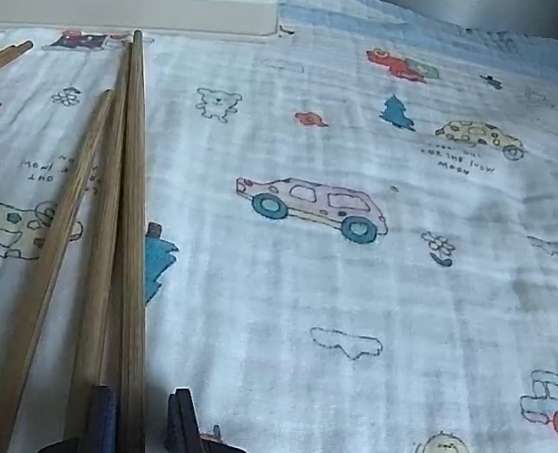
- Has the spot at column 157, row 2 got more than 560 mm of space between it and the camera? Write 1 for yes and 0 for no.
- 0
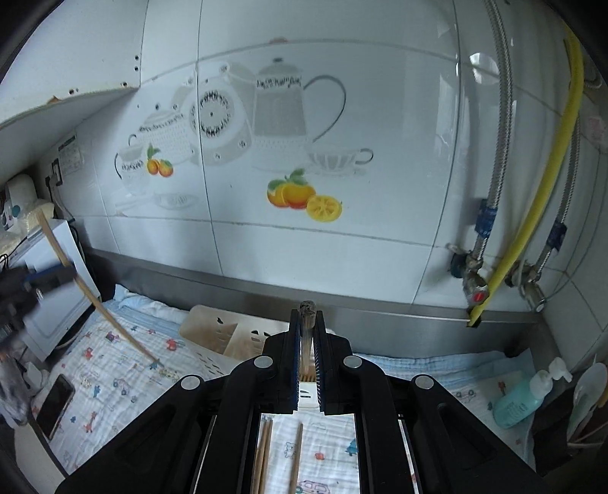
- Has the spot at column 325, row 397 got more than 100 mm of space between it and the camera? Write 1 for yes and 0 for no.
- 0
